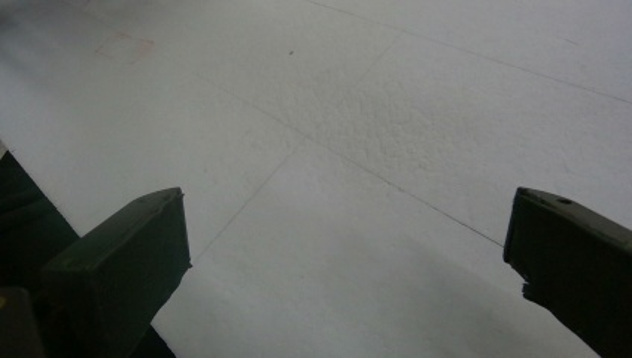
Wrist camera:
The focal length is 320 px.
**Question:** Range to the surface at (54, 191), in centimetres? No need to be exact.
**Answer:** 19 centimetres

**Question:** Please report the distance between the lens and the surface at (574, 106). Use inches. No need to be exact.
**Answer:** 6 inches

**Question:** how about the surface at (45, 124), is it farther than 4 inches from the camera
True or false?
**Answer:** True

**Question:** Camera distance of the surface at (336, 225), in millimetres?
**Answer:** 145 millimetres

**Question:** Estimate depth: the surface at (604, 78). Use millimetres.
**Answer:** 158 millimetres

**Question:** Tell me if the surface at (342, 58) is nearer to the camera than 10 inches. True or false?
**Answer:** True

